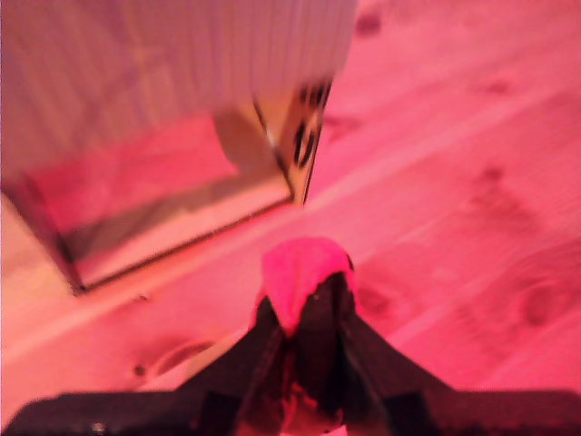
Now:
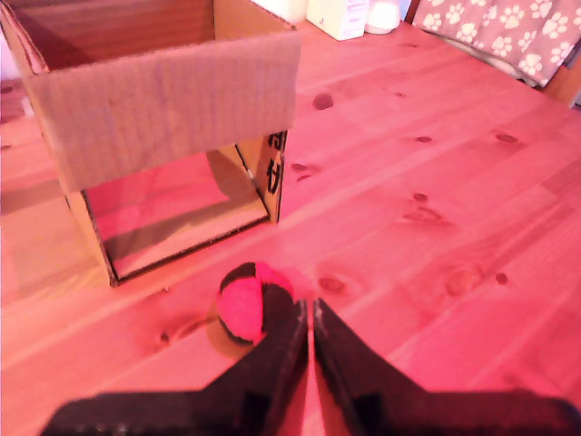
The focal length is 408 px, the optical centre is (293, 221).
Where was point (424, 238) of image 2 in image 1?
[497, 235]
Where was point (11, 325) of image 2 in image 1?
out of view
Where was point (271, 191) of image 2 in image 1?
[299, 164]
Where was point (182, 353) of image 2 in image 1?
hidden
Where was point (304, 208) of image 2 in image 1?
[338, 185]
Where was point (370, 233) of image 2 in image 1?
[425, 226]
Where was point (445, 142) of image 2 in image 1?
[529, 92]
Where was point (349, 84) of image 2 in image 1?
[404, 2]
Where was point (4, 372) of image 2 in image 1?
out of view
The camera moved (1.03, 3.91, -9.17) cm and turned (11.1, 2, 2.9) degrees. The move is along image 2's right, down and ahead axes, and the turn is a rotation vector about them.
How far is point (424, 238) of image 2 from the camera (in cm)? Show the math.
Same point in image 1: (497, 235)
Lens distortion: small
With the camera's turn undone = (497, 235) rotated by (-11.1, -2, -2.9) degrees = (486, 305)
Parallax in y = 305 − 238 = 67 px
Pixels from centre = 305 − 221 = 84 px
Depth = (focal length × move down − pixels from centre × move ahead) / parallax = (408 × 3.91 − 84 × (-9.17)) / 67 = (1595.28 − (-770.28)) / 67 = 2365.56 / 67 = 35.3 cm
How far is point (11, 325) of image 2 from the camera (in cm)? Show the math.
Same point in image 1: out of view, so can't triangulate
Depth ≈ 26.6 cm
